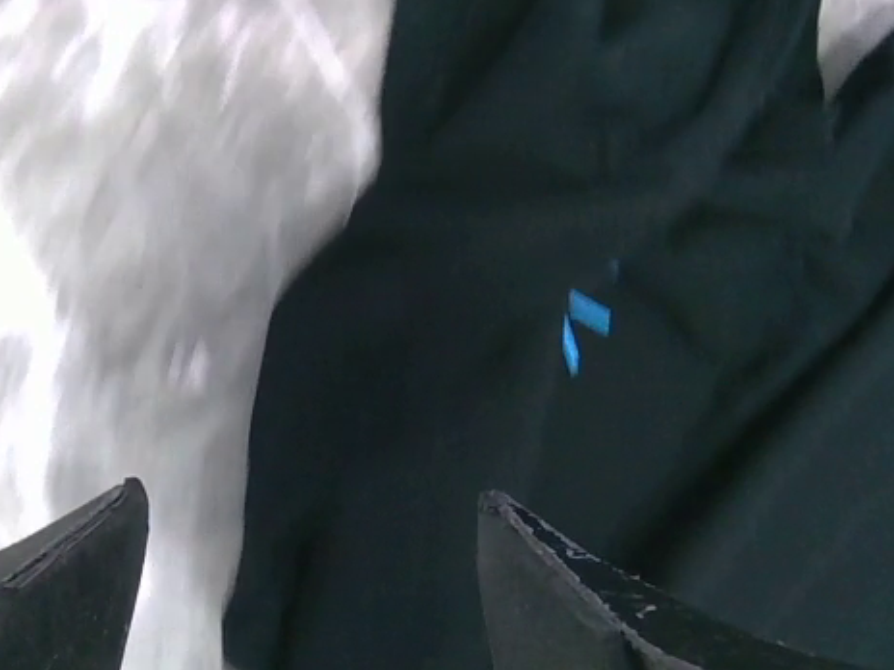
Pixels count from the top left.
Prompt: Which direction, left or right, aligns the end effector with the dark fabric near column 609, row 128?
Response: Right.

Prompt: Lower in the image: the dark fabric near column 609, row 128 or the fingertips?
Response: The fingertips.

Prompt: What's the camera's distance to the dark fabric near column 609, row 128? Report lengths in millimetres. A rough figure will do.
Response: 245 millimeters.

